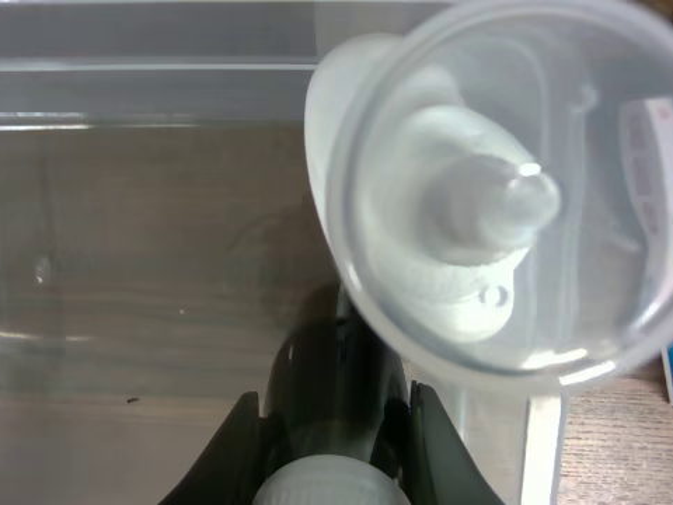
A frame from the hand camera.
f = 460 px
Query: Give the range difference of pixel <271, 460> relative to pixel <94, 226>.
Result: -10.0 cm
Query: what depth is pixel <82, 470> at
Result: 19.3 cm
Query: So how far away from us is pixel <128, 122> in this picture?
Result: 17.4 cm
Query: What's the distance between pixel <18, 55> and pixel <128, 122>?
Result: 5.1 cm
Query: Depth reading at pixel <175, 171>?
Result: 17.6 cm
